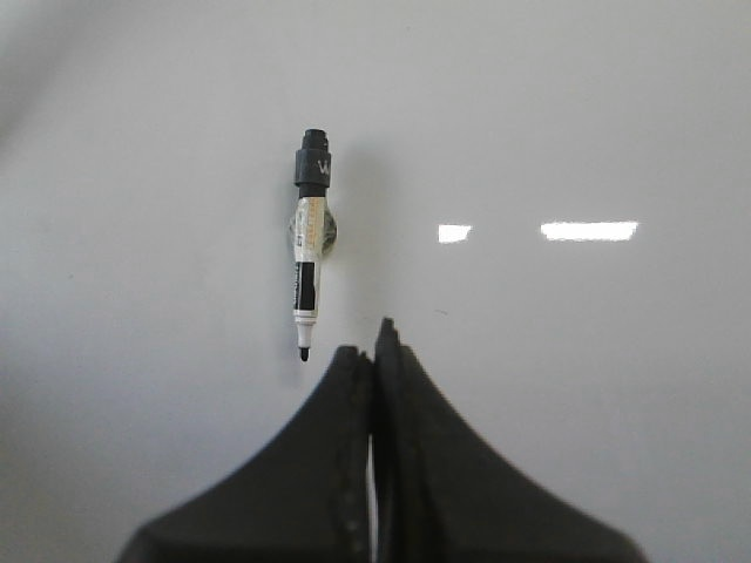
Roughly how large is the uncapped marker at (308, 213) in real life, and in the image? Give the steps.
Physical span ≈ 13.0 cm
Endpoints: (299, 347), (315, 129)
Span in the image = √((315 − 299)² + (347 − 129)²) = 219 px
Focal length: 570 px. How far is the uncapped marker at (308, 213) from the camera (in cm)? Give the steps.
Distance = focal length × physical span ÷ span in the image = 570 × 13.0 ÷ 219 = 33.8 cm
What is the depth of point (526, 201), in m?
0.361
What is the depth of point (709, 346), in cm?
34.8
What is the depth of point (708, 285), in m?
0.351
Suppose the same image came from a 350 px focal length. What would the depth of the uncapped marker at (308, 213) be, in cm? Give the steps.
Distance = focal length × physical span ÷ span in the image = 350 × 13.0 ÷ 219 = 20.8 cm
